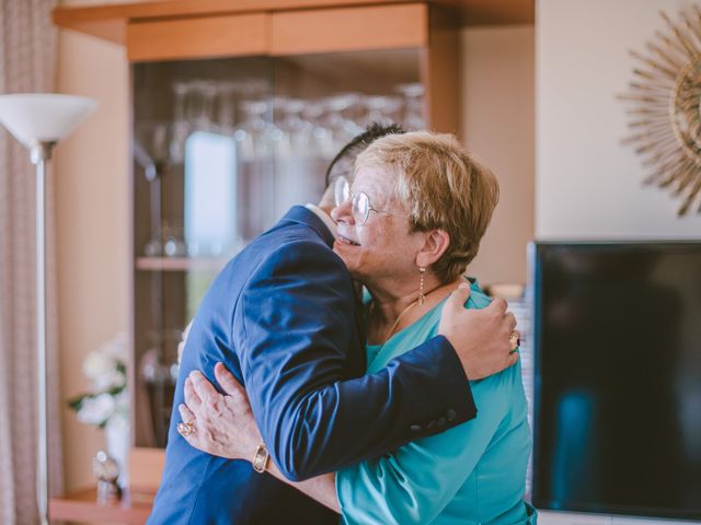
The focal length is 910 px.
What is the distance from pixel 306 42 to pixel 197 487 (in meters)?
1.66

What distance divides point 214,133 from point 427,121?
0.73m

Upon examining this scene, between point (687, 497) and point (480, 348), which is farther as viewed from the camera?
point (687, 497)

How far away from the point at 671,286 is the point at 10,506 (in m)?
2.33

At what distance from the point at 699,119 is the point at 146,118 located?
1.66m

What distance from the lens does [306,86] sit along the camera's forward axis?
9.27 ft

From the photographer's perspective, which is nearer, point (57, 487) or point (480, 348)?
point (480, 348)

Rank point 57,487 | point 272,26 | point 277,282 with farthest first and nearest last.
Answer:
point 57,487 → point 272,26 → point 277,282

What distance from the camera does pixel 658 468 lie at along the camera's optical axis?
232 centimetres

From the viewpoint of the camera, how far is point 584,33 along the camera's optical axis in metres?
2.52

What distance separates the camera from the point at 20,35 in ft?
10.7

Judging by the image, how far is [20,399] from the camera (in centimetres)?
327

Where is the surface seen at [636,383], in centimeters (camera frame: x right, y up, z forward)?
(73, -31, 232)

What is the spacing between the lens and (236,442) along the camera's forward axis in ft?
4.58

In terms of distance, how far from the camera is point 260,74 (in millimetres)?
2814

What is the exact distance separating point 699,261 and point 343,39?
1185mm

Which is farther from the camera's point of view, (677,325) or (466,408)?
(677,325)

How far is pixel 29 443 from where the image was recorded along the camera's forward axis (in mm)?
3287

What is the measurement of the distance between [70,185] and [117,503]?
1303mm

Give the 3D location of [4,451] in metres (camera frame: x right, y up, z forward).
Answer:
(-1.20, -0.66, 3.15)

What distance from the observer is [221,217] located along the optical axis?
2.95 m

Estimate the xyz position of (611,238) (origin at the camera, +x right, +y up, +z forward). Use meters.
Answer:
(0.69, 0.06, 2.41)

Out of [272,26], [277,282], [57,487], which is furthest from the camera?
[57,487]
